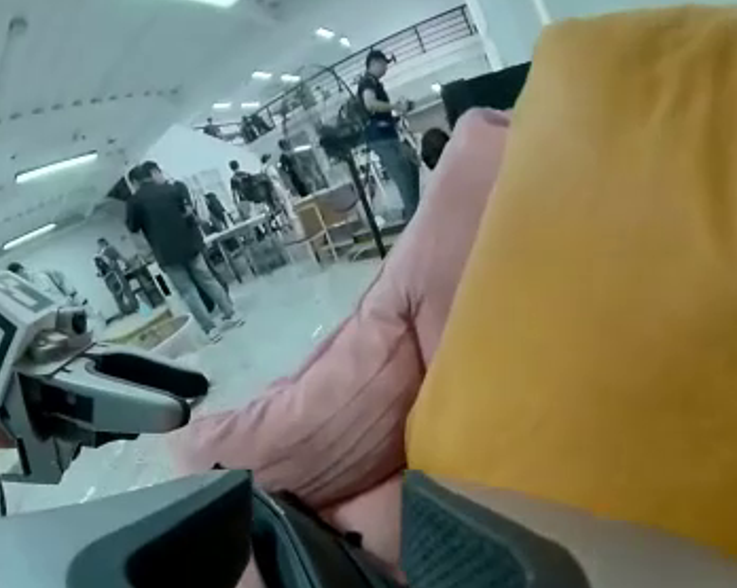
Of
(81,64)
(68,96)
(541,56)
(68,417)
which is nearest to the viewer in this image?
(68,417)

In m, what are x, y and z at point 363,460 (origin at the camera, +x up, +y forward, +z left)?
(-0.231, 0.413, 0.003)

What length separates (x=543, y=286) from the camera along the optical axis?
19.5 cm

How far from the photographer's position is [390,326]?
0.45 m

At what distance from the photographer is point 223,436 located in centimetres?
40.9

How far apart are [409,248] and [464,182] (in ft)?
0.39

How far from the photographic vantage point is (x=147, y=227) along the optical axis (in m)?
2.32

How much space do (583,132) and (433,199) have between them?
0.919 feet

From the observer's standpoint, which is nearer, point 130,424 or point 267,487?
point 130,424

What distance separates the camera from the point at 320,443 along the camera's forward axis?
0.41 metres

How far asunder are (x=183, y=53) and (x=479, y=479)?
4.41 metres

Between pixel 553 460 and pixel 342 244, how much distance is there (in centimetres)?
359.0

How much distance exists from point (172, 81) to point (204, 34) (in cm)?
94.4

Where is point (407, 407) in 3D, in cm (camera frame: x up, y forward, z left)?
(-15.7, 43.1, -5.7)

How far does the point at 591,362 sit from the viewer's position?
0.15 metres

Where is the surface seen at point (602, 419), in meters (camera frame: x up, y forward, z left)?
(-0.061, 0.138, -0.119)

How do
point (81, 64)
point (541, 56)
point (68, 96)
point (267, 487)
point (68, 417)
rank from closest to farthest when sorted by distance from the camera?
point (68, 417), point (541, 56), point (267, 487), point (81, 64), point (68, 96)

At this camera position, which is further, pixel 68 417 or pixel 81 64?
pixel 81 64

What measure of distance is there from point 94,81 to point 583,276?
423.1 cm

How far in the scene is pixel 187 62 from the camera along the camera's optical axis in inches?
118.15

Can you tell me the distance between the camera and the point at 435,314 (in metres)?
0.43

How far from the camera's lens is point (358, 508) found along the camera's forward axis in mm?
398

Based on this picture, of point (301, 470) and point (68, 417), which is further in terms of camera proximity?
point (301, 470)
